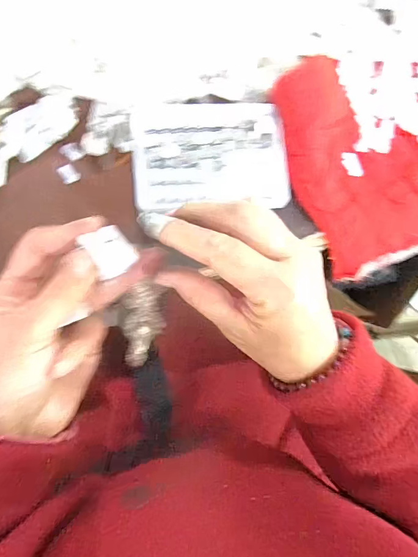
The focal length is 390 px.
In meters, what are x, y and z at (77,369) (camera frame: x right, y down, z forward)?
(-0.084, 0.059, 0.251)

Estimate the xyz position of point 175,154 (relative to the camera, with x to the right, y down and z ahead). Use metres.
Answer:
(-0.030, -0.109, 0.342)

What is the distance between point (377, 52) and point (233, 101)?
15.8 centimetres

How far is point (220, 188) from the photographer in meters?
0.34

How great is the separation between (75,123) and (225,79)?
0.481 feet

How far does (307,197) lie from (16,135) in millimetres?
265

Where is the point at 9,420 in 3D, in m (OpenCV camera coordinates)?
(-0.110, 0.078, 0.215)

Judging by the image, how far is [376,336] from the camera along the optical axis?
42.75 inches

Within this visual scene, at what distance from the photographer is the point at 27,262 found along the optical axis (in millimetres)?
233

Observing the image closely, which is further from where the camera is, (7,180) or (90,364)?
(7,180)

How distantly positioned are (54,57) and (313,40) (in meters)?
0.24

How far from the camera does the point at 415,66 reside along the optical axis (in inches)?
15.30

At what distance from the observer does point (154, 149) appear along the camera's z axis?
0.34 m

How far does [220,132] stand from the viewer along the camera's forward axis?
34.7 cm

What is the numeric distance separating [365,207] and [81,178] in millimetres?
269

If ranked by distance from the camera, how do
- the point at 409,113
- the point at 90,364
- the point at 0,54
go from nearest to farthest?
1. the point at 90,364
2. the point at 0,54
3. the point at 409,113

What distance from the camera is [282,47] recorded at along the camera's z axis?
373mm

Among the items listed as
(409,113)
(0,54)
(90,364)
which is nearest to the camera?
(90,364)

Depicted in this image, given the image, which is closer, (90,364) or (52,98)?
(90,364)

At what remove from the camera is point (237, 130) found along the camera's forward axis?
0.35 m

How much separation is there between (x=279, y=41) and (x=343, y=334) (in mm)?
295

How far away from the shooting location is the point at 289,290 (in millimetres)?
197

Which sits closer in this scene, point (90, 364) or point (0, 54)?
point (90, 364)
